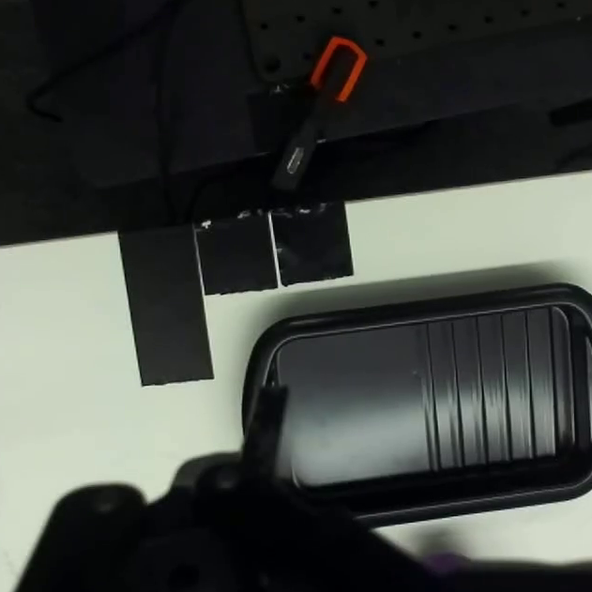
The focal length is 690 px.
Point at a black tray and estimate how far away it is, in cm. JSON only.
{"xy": [424, 382], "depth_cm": 48.8}
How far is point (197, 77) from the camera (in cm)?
47.6
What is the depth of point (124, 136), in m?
0.484
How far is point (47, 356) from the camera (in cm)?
47.9
